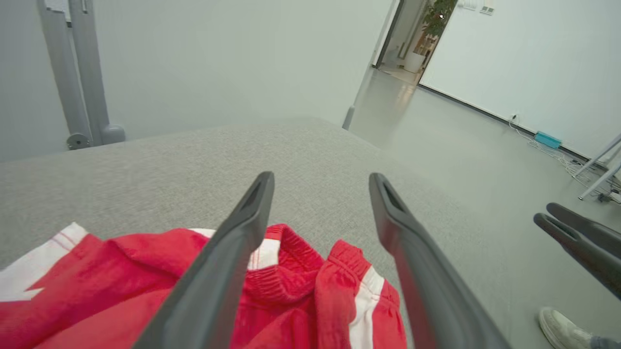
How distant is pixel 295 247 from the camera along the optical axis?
0.203 metres

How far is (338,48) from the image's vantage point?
2.965 feet

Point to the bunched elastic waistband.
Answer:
[285, 261]

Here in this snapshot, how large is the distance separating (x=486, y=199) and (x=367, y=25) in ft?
3.874

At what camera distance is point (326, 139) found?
470 millimetres

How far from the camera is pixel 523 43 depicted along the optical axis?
9.307 feet

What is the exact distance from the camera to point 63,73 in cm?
41.7

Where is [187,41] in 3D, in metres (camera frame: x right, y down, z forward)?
(-0.284, -0.292, 0.543)

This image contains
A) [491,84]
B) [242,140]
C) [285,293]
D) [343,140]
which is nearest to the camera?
[285,293]

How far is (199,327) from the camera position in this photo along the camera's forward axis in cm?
5.3

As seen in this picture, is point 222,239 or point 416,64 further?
point 416,64

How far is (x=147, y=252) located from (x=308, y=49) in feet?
2.652

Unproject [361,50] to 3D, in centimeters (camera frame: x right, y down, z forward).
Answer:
(21.5, -49.6, 100.4)

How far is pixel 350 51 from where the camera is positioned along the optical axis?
961 millimetres

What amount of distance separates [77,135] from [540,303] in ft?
4.677

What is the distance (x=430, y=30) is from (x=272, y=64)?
162.92 inches

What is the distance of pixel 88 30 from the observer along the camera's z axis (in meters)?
0.413

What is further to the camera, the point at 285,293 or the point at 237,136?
the point at 237,136
